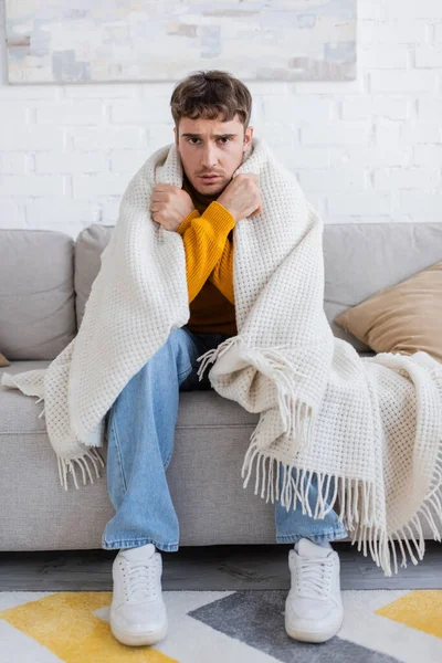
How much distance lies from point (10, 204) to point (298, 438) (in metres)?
1.51

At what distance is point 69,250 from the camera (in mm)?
2250

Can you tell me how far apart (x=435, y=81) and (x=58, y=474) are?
5.61ft

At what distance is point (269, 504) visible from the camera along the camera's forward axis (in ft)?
5.19

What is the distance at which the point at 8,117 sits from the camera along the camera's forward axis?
250cm

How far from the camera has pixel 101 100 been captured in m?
2.49

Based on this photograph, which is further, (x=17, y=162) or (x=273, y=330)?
(x=17, y=162)

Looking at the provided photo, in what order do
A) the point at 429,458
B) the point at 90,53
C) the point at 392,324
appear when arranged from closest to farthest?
the point at 429,458 → the point at 392,324 → the point at 90,53

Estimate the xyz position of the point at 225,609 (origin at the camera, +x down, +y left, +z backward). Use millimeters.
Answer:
(503, -9, -1444)

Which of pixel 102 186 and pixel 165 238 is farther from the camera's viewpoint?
pixel 102 186

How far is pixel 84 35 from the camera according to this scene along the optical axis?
2443 mm

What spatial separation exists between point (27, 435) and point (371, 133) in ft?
4.94

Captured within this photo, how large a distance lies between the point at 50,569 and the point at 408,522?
74cm

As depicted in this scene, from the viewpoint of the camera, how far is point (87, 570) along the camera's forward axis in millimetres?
1649

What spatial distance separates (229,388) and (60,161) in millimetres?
1285

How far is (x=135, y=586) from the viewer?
4.50 ft

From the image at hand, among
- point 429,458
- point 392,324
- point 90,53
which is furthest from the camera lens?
point 90,53

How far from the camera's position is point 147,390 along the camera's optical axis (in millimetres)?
1448

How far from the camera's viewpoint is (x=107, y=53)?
2.45 m

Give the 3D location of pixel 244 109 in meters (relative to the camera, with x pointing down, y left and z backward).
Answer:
(-0.48, -0.05, -1.74)

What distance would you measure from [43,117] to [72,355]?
44.7 inches

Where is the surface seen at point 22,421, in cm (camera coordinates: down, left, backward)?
(18, 39, -158)
